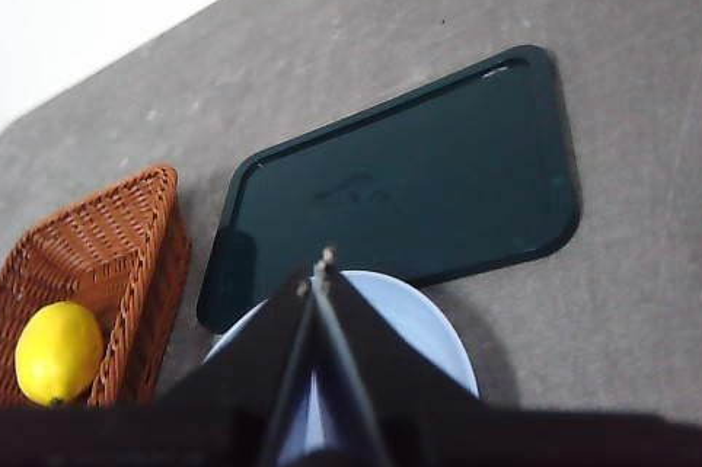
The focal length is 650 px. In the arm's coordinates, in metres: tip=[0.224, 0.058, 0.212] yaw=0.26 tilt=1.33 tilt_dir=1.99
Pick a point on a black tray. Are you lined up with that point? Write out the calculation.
Black tray: at (404, 185)
Spot straight below the gripper: below the image
Offset right in the image ≈ -0.047 m
Offset up in the image ≈ 0.245 m
Image right, in the arm's axes = (cos(yaw), sin(yaw)) = (cos(0.26), sin(0.26)) = (0.966, 0.257)
Image up, in the arm's axes = (-sin(yaw), cos(yaw)) = (-0.257, 0.966)
Move = offset right * image right + offset up * image up = -0.047 * (0.966, 0.257) + 0.245 * (-0.257, 0.966) = (-0.108, 0.225) m
Goal = tip + move = (0.224, 0.058) + (-0.108, 0.225) = (0.116, 0.283) m
Distance to move = sqrt((-0.108)^2 + 0.225^2) = 0.250 m
Lined up (within 0.02 m)? 0.250 >= 0.02, so no
